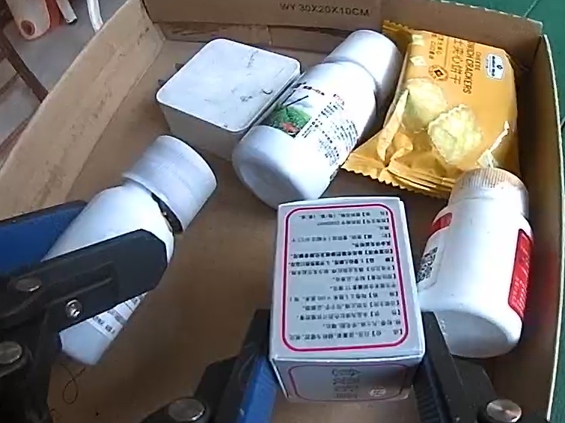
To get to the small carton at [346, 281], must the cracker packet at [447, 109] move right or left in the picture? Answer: left
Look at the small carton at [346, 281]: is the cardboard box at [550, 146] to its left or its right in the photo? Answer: right
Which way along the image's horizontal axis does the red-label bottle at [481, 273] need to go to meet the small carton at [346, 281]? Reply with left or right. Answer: left
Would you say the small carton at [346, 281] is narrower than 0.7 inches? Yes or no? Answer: no
